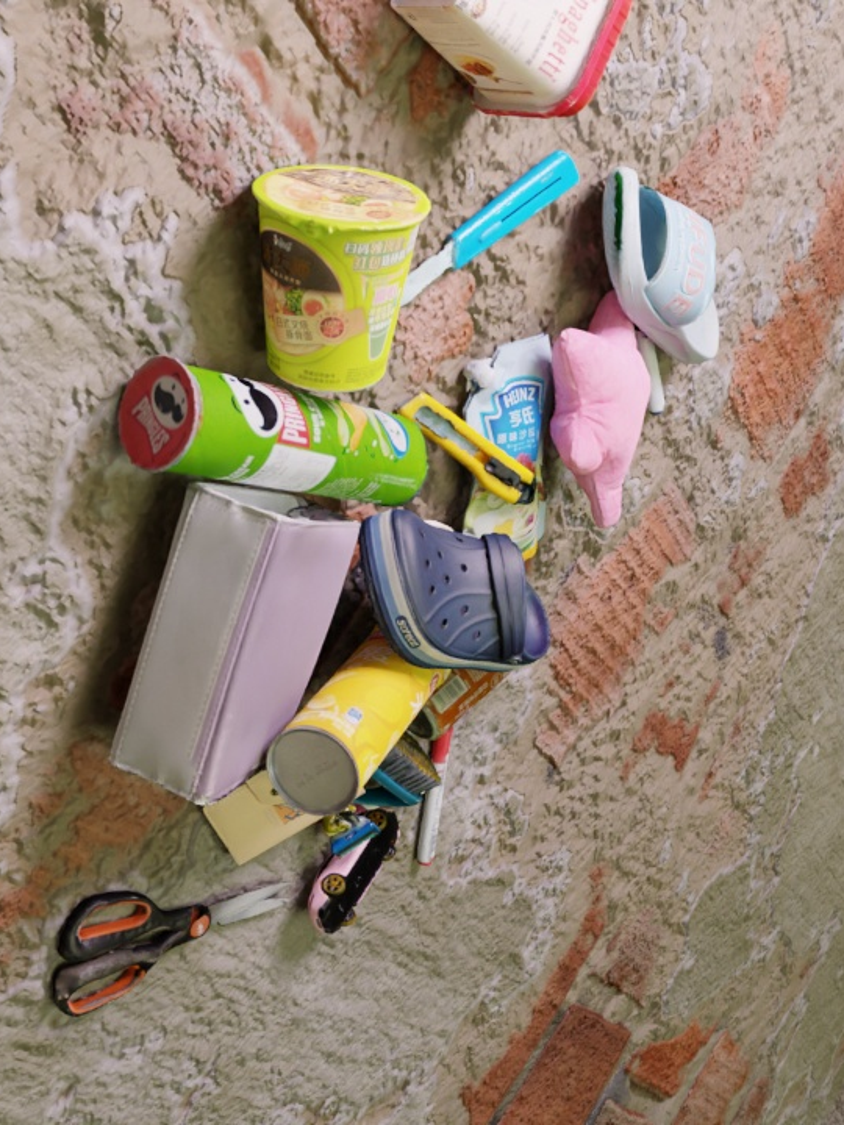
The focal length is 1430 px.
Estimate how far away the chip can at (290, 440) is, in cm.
96.5
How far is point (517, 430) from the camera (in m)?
1.164
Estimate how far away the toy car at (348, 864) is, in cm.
122.9
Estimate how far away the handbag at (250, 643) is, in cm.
97.7
